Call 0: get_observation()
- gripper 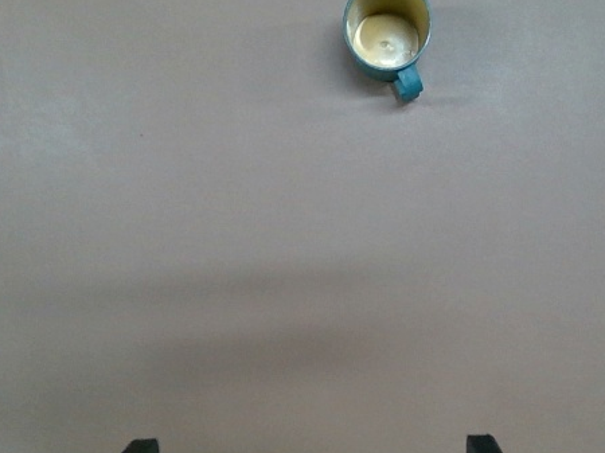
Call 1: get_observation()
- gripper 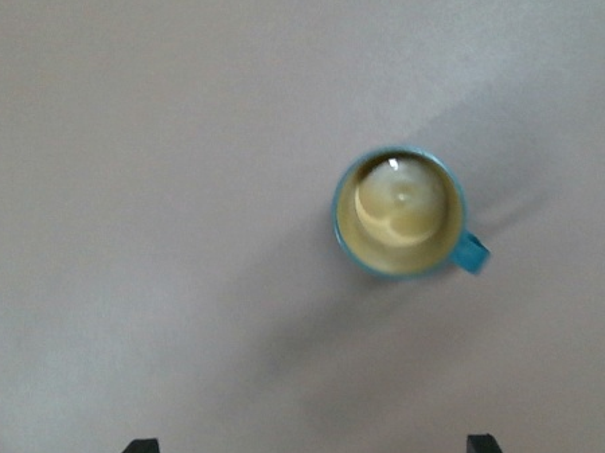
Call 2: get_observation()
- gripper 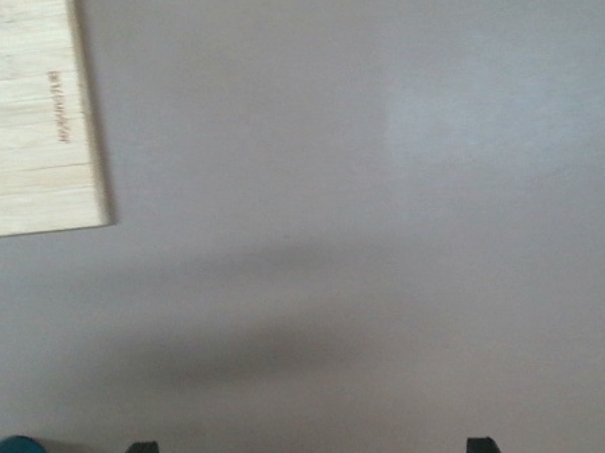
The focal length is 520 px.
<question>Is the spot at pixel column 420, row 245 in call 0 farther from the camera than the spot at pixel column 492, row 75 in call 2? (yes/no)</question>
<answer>Yes.</answer>
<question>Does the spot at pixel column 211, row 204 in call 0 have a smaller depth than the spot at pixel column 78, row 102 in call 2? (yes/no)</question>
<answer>No.</answer>
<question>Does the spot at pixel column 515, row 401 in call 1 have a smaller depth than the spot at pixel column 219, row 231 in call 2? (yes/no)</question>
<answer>Yes.</answer>
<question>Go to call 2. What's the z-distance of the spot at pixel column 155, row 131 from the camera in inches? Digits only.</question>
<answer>21.6</answer>
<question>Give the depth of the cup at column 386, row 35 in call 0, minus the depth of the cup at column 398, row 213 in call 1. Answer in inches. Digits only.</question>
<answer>6.3</answer>
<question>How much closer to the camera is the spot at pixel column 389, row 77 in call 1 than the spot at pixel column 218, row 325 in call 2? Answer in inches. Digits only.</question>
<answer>6.0</answer>
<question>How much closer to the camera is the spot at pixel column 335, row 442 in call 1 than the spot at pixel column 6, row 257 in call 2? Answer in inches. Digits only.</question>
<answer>5.4</answer>
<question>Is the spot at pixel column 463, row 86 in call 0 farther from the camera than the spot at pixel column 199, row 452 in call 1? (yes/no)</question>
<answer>Yes.</answer>
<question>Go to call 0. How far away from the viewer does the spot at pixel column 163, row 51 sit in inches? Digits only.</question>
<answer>24.2</answer>
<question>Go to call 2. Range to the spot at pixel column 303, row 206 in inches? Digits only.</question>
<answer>20.8</answer>
